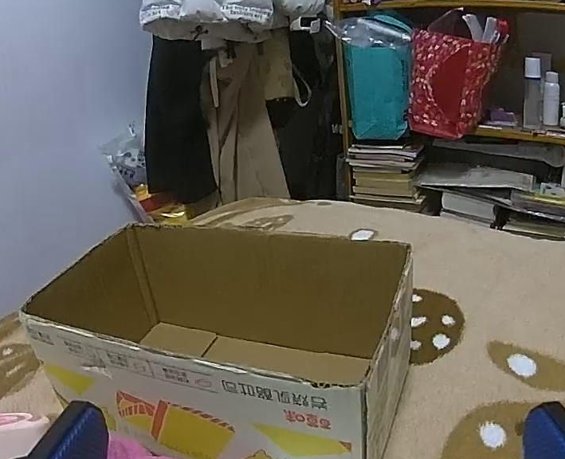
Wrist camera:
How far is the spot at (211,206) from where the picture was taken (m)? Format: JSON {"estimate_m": 1.388}
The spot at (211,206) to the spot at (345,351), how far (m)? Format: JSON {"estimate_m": 1.046}
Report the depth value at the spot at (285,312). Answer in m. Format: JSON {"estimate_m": 0.391}
